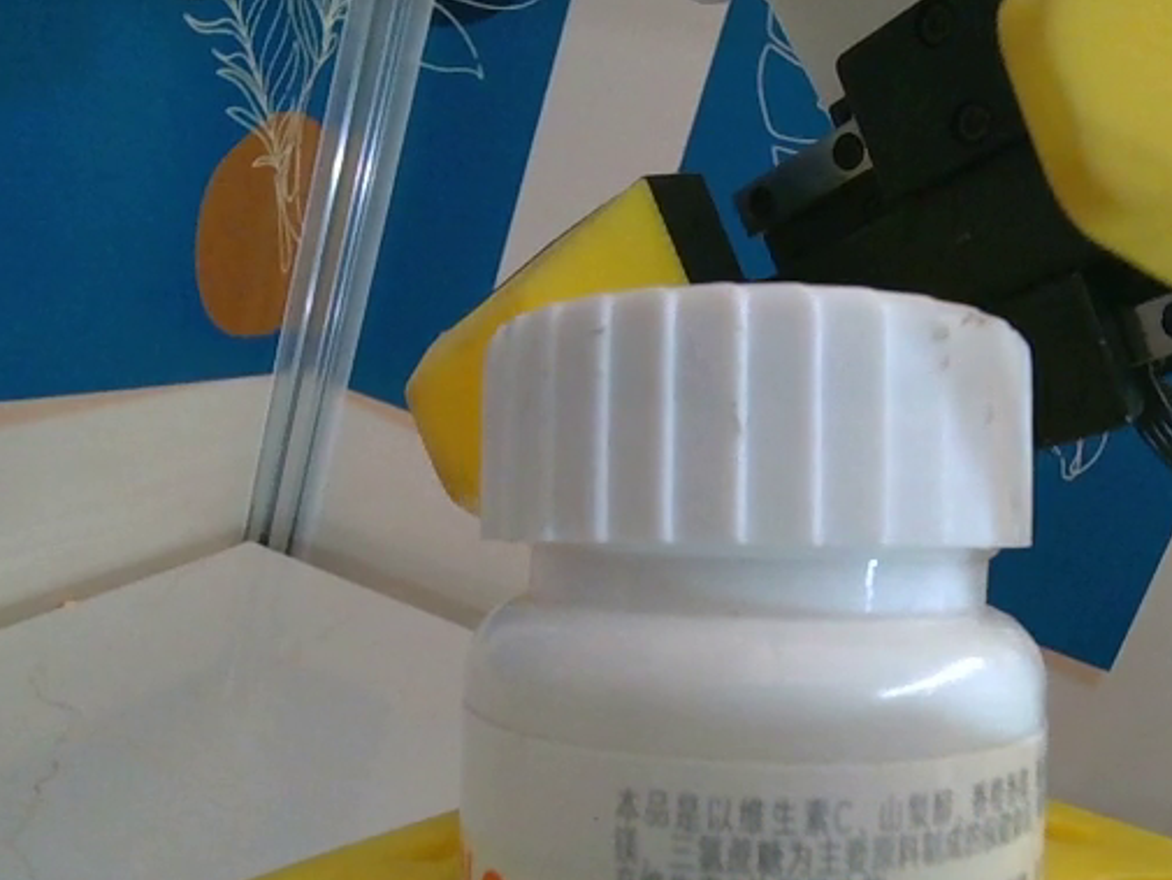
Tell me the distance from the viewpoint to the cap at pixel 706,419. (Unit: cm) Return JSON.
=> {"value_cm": 5.1}
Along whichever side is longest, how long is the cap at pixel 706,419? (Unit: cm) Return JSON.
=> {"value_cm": 3.6}
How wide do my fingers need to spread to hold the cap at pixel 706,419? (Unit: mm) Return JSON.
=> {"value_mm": 15}
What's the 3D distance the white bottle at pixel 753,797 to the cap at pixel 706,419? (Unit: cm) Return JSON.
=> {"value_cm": 2.1}
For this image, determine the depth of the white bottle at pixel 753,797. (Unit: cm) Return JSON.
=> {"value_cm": 4.9}
